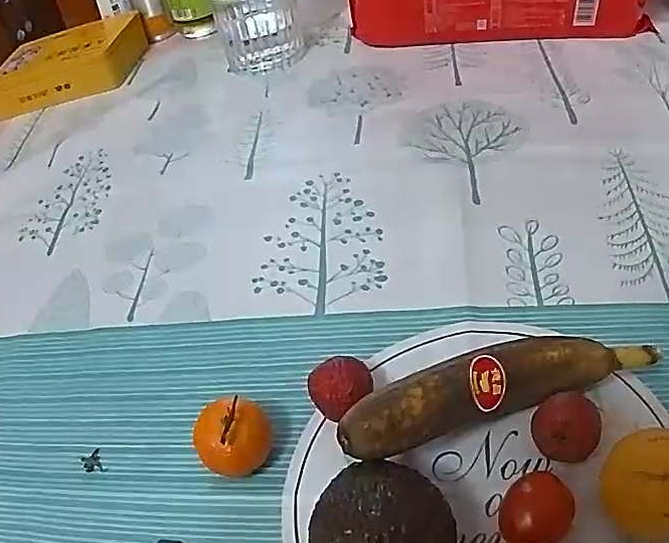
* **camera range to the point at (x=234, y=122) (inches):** 20.4
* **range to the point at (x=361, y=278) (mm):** 375
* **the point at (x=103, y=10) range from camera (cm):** 68.9
